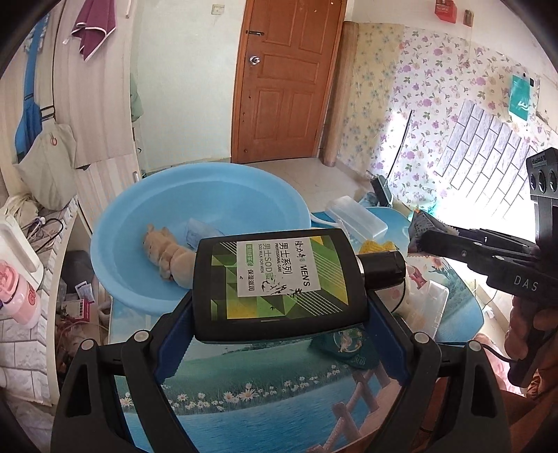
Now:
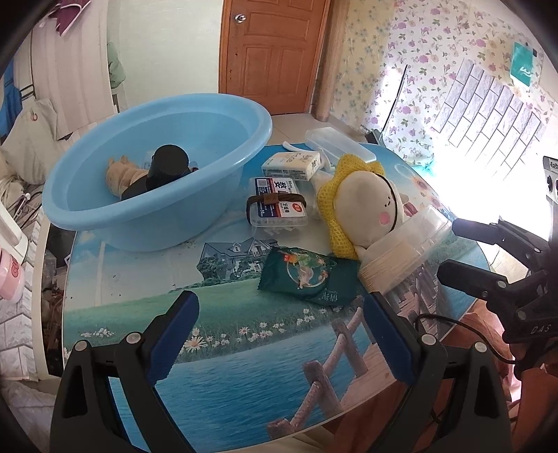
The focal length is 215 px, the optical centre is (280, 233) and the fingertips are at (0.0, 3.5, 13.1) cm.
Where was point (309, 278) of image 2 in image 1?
[348, 345]
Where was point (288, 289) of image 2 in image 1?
[332, 351]
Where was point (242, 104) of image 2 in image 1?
[272, 181]
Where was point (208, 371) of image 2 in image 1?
[260, 415]
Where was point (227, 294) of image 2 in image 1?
[273, 356]
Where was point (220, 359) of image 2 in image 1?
[269, 405]
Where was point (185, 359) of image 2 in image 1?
[240, 406]
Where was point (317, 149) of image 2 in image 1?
[337, 220]
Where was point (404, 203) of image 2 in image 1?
[410, 273]
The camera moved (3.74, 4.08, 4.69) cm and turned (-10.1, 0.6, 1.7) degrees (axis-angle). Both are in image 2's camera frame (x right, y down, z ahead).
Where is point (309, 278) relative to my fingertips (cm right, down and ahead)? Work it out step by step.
Match in image 1: (348, 345)
Lens distortion: too large to triangulate
Depth by eye ≈ 17.8 cm
Right of the camera = (x - centre x) · depth / focal length = (309 - 280) · 17.8 / 215 = 2.4 cm
Down from the camera = (y - centre y) · depth / focal length = (278 - 233) · 17.8 / 215 = 3.7 cm
From the fingertips = (right, down, depth) - fingertips = (2.4, 3.7, 17.8) - (0.0, 3.5, 13.1) = (2.4, 0.2, 4.7) cm
Would the fingertips close on that exact spot? no
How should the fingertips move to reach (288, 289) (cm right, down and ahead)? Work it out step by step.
Match in image 1: (332, 351)
Lens distortion: too large to triangulate
Depth by eye ≈ 16.9 cm
Right of the camera = (x - centre x) · depth / focal length = (288 - 280) · 16.9 / 215 = 0.6 cm
Down from the camera = (y - centre y) · depth / focal length = (289 - 233) · 16.9 / 215 = 4.4 cm
From the fingertips = (right, down, depth) - fingertips = (0.6, 4.4, 16.9) - (0.0, 3.5, 13.1) = (0.6, 0.9, 3.8) cm
Would the fingertips close on that exact spot? no
